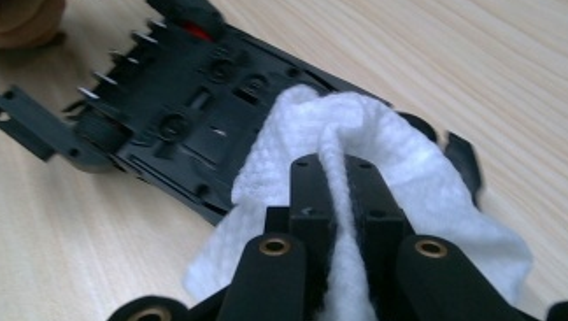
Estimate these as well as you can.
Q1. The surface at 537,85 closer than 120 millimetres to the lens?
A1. No.

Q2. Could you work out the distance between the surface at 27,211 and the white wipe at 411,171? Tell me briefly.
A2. My estimate is 154 millimetres.

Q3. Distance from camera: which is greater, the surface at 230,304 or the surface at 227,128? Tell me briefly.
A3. Farther: the surface at 227,128

